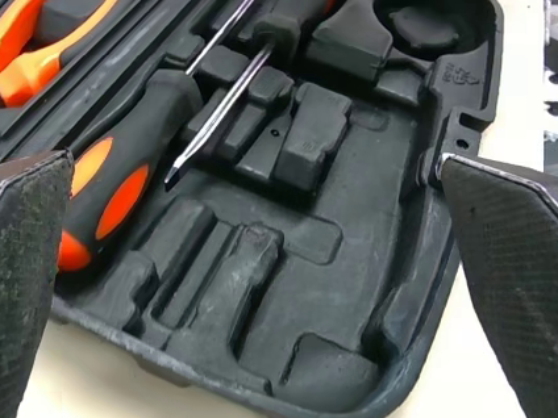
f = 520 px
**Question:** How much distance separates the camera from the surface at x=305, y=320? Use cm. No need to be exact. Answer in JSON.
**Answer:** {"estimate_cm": 18}

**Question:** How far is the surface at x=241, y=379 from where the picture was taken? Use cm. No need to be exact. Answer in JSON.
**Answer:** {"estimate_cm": 15}

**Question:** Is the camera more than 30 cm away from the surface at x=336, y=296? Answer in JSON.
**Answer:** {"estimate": false}

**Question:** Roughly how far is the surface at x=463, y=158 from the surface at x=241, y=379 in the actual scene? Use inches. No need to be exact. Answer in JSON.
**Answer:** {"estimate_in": 4}

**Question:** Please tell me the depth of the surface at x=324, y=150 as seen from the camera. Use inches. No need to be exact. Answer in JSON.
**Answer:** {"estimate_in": 8}

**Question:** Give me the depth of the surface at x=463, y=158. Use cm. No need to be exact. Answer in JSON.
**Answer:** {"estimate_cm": 10}

